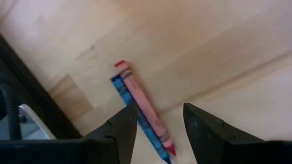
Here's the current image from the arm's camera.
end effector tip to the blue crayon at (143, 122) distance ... 1 in.
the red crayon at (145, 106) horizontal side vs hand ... Left.
